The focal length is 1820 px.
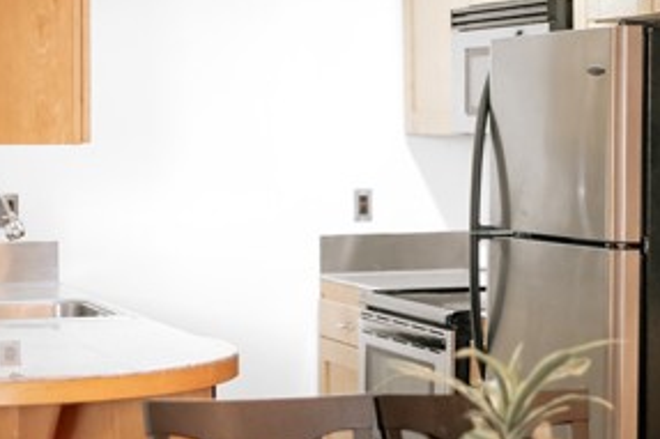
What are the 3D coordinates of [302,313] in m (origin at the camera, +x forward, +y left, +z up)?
(5.97, 0.09, -0.31)

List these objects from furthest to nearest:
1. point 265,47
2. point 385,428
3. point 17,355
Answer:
1. point 265,47
2. point 17,355
3. point 385,428

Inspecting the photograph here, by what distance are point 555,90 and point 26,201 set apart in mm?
2016

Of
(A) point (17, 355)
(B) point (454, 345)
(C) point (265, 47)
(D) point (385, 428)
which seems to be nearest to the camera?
(D) point (385, 428)

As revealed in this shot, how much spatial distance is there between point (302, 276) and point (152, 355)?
210 cm

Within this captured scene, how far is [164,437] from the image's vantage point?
10.1 feet

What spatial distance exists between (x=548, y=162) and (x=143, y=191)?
1.84m

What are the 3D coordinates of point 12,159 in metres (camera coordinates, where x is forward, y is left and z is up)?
(5.59, 0.97, 0.18)

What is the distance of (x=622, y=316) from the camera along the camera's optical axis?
4.00 metres

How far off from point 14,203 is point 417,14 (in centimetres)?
142

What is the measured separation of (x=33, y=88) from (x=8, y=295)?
67.8 inches

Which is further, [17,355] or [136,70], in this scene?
[136,70]

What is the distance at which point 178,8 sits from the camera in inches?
228

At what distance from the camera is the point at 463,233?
6137mm

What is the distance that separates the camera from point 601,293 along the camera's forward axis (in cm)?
404

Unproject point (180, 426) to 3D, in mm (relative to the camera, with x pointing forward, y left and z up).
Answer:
(3090, 253, -351)

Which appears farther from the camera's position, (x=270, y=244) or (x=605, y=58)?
(x=270, y=244)

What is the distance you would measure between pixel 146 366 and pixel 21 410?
0.26 metres

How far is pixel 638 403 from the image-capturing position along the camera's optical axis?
4.01 meters

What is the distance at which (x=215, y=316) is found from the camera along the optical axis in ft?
19.3

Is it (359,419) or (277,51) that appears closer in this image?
(359,419)

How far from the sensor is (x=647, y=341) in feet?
13.1

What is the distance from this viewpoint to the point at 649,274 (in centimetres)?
399
